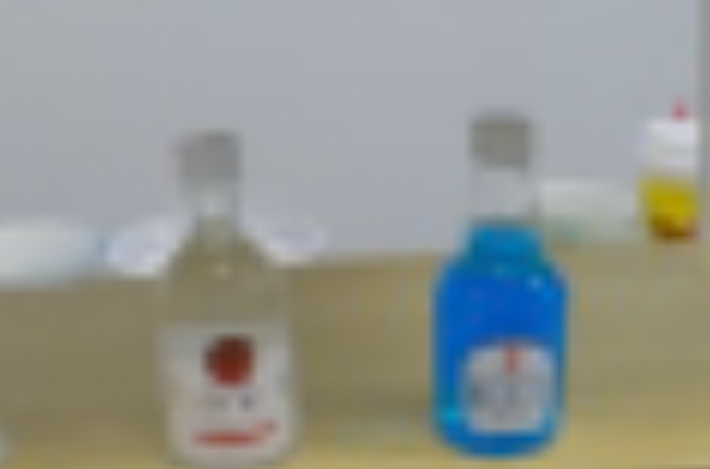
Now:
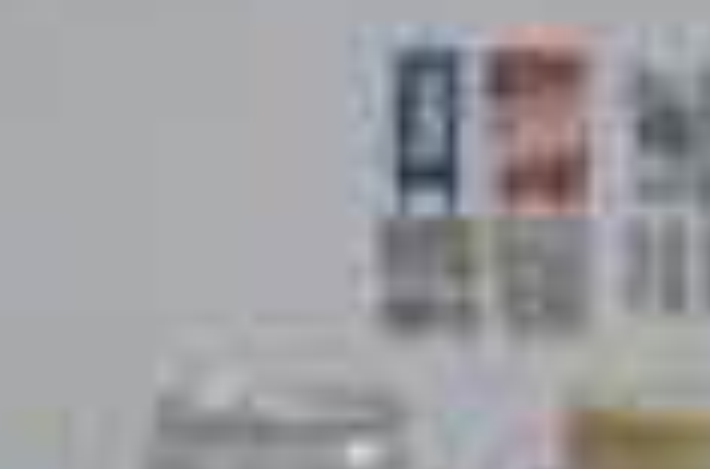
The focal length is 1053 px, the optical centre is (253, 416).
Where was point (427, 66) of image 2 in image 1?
out of view
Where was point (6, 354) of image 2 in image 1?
out of view
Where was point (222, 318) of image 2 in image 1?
out of view
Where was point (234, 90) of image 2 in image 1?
out of view
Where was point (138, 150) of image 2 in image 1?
out of view
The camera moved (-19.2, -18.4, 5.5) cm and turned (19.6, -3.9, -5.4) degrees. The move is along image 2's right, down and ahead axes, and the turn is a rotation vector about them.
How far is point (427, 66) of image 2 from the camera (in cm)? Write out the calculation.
In image 1: out of view, so can't triangulate
Depth by eye: about 193.9 cm
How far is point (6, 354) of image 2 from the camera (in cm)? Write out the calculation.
In image 1: out of view, so can't triangulate
Depth by eye: about 207.8 cm
